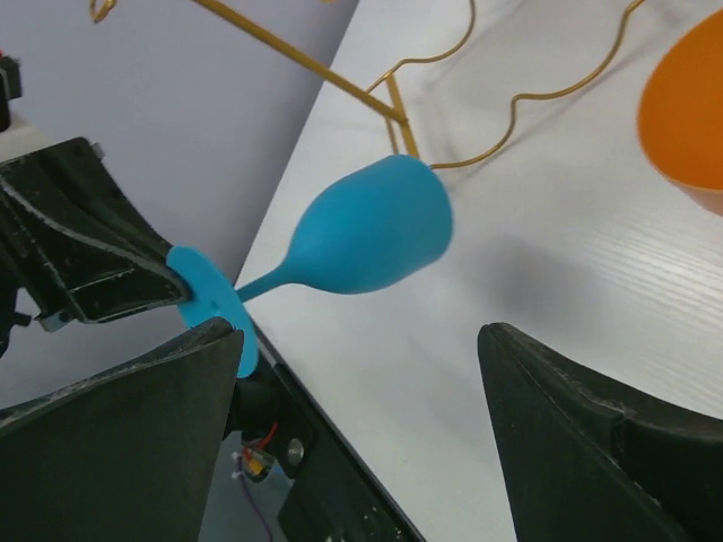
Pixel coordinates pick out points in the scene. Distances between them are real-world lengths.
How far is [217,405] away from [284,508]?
1.710ft

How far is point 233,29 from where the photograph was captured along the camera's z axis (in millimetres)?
689

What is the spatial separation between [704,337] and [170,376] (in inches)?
13.34

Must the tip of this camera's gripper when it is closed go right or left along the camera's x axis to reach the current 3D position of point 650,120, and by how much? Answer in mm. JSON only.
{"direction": "right", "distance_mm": 128}

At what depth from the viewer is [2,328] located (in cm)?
36.0

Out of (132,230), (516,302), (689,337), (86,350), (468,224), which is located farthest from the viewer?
(86,350)

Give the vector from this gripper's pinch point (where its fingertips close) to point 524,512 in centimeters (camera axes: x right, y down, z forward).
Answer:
(3.7, 3.6, -4.1)

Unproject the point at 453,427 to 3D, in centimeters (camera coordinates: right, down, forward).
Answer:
(8.3, 14.1, 43.7)

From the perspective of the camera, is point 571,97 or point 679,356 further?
point 571,97

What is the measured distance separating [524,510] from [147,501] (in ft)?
0.259

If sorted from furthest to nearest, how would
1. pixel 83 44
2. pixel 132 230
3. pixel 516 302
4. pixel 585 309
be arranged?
pixel 83 44 > pixel 516 302 > pixel 585 309 > pixel 132 230

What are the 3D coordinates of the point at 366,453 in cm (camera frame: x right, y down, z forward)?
(0.6, 19.1, 50.9)

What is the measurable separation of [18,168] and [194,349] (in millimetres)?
220

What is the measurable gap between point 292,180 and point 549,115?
1.361 ft

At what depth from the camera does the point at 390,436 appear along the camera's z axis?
0.490 meters

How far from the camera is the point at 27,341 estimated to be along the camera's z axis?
2.382 ft

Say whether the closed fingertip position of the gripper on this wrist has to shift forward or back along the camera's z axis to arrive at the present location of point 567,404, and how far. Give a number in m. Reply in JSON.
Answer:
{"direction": "back", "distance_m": 0.064}

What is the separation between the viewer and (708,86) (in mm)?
215

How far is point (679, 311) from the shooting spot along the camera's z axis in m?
0.326

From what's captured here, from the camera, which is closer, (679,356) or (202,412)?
(202,412)

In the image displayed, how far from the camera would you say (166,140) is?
0.705 meters

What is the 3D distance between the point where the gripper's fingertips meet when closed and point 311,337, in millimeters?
481

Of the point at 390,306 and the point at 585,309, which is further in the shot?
the point at 390,306

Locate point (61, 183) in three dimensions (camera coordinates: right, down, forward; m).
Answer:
(-0.171, -0.050, 0.278)

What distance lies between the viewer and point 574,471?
8.3cm

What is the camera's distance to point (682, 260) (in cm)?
33.1

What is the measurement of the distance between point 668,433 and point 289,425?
1.908ft
